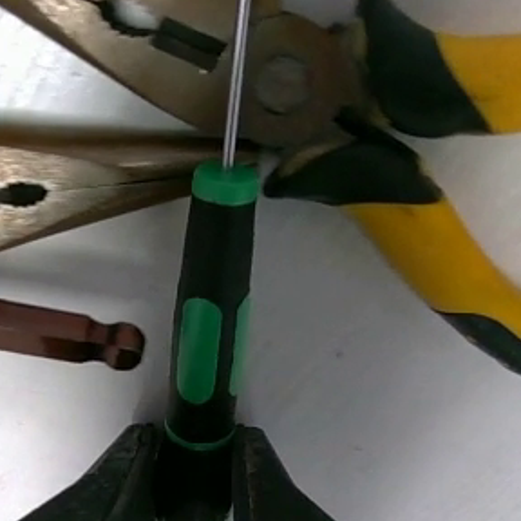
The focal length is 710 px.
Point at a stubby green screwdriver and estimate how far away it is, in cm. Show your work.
Pixel: (212, 301)
Endpoints: (183, 262), (249, 268)
Span in pixels = sqrt((249 - 183)^2 + (268 - 262)^2) = 66 px
Physical span: about 1.1 cm
Distance from the camera = focal length * physical span / span in pixels = 710 * 1.1 / 66 = 11.8 cm
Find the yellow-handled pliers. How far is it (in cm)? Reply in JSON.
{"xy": [326, 85], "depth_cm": 10.4}
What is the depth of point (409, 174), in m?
0.111
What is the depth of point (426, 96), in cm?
10.4
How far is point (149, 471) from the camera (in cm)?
13.3
